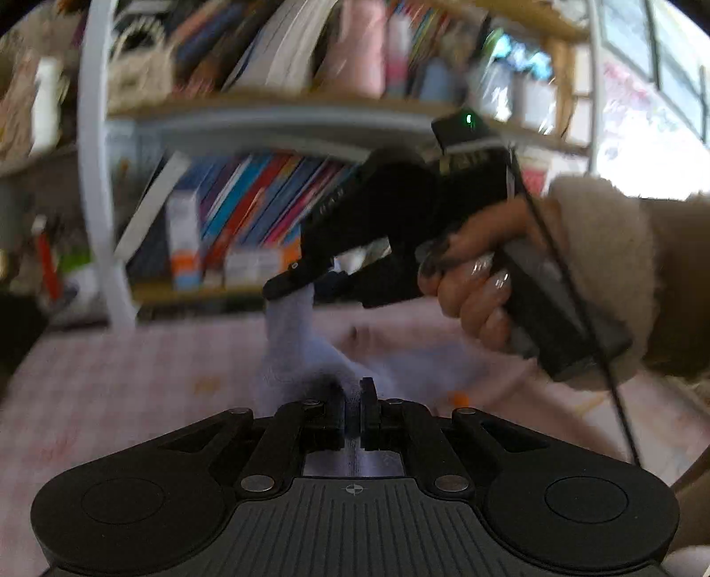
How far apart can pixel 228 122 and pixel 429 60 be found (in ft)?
1.166

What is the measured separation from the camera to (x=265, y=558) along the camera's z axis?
0.131 ft

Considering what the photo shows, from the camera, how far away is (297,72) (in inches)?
13.72

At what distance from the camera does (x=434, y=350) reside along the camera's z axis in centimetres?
40.3

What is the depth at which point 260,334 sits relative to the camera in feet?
1.427

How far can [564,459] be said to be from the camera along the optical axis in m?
0.060

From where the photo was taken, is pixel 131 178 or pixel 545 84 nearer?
pixel 545 84

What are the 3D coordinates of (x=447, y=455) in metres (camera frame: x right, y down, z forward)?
(0.021, 0.034, 0.070)

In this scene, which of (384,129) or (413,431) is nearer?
(413,431)

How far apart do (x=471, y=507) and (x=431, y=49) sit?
0.633m

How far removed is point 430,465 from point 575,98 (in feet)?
2.679

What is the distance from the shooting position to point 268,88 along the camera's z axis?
0.349 m

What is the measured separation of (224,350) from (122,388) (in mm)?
142

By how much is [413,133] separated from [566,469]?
0.728 meters

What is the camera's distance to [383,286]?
0.727 feet

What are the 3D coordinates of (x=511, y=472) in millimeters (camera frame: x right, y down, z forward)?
(33, 35, 59)

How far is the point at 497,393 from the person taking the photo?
33.1 cm

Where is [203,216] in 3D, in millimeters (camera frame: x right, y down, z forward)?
(-243, -145, 478)

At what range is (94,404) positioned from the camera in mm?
277

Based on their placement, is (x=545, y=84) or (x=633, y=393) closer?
(x=633, y=393)

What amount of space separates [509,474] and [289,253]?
0.480m

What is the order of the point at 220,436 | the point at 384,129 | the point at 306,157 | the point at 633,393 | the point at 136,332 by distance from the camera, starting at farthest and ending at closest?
the point at 384,129, the point at 306,157, the point at 136,332, the point at 633,393, the point at 220,436

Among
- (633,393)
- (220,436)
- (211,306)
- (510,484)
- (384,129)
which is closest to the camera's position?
(510,484)
